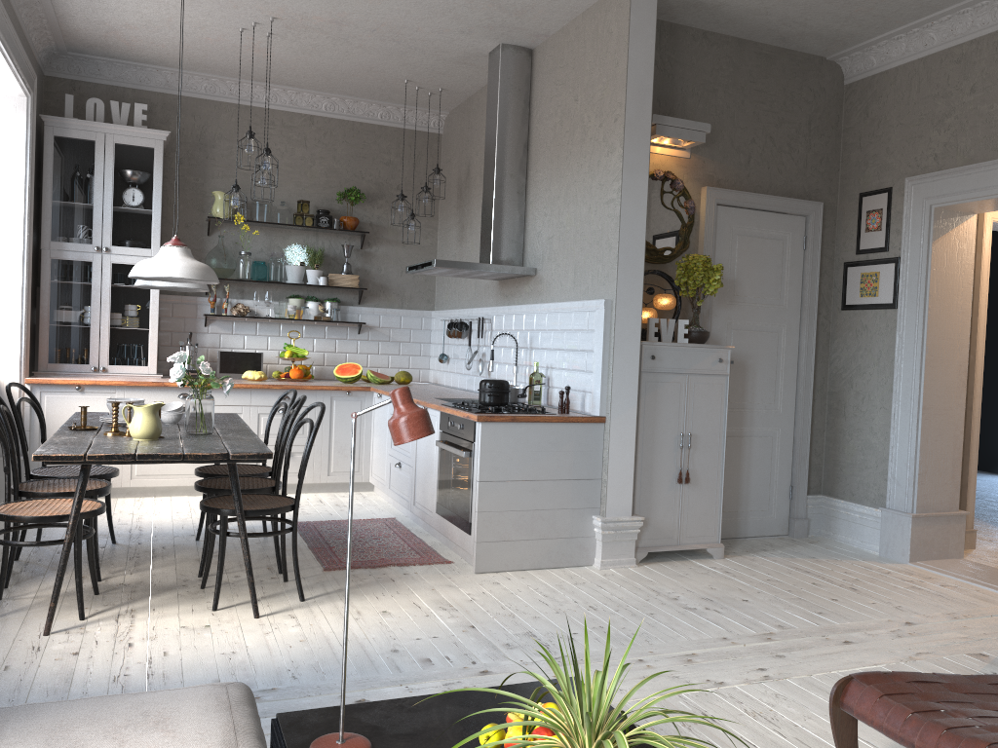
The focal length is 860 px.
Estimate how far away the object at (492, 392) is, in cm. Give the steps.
Endpoints: (478, 392), (509, 392)
Real span ≈ 17.4 cm
Apparent span = 509 - 478 = 31 px
Distance from the camera = focal length × real span / apparent span = 860 × 17.4 / 31 = 482.7 cm
